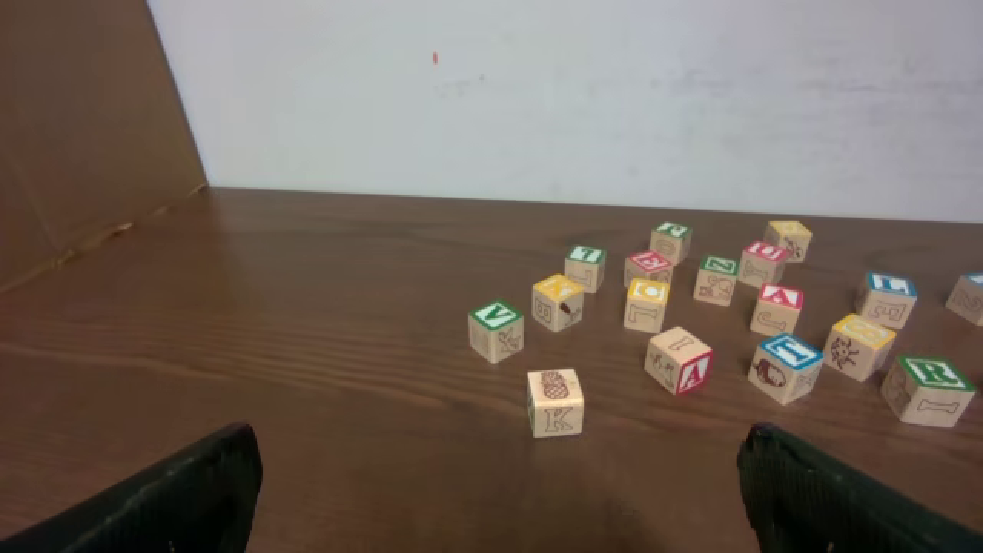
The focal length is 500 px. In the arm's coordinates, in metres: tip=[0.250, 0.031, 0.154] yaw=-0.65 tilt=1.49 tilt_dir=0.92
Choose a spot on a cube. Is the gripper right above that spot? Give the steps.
Cube: at (926, 390)
Going straight down, the gripper lands: below the image
Offset right in the image ≈ 0.257 m
Offset up in the image ≈ 0.155 m
Image right, in the arm's axes = (cos(yaw), sin(yaw)) = (cos(-0.65), sin(-0.65)) = (0.796, -0.605)
Image up, in the arm's axes = (-sin(yaw), cos(yaw)) = (0.605, 0.796)
Move = offset right · image right + offset up · image up = 0.257 · (0.796, -0.605) + 0.155 · (0.605, 0.796) = (0.298, -0.032) m
Target = tip + move = (0.250, 0.031) + (0.298, -0.032) = (0.548, -0.001) m
Distance to move = √(0.298² + (-0.032)²) = 0.300 m
Lined up (within 0.02 m)? 0.300 ≥ 0.02, so no
